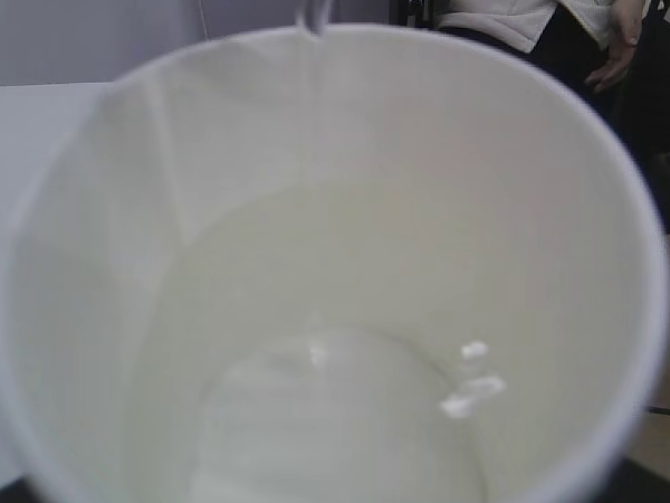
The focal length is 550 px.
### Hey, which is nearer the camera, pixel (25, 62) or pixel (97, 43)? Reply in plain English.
That would be pixel (25, 62).

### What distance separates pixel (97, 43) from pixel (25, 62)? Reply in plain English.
approx 0.178 m

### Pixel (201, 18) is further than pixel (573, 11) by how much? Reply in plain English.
It's 0.203 m farther away.

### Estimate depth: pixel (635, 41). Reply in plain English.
It's about 1.039 m away.

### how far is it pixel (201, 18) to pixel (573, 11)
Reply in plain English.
Straight line: 0.792 m.

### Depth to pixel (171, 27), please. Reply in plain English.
Approximately 1.107 m.

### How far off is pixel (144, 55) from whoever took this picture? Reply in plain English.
Close to 1.017 m.

